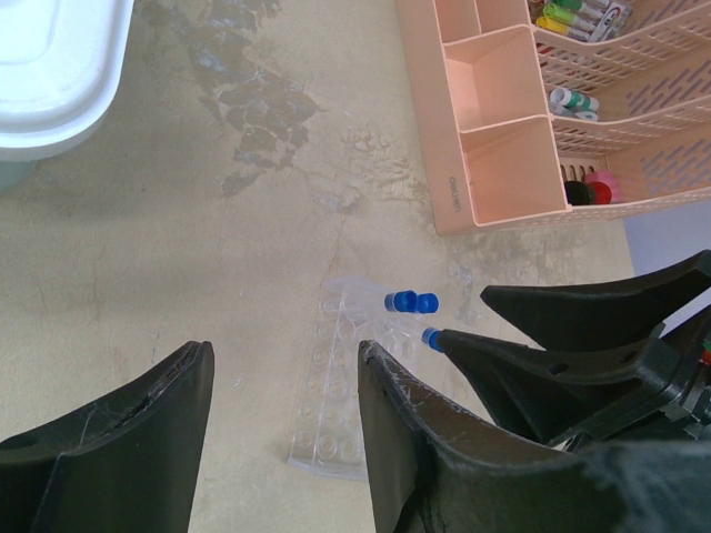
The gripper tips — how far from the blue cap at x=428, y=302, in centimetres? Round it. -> 17 centimetres.
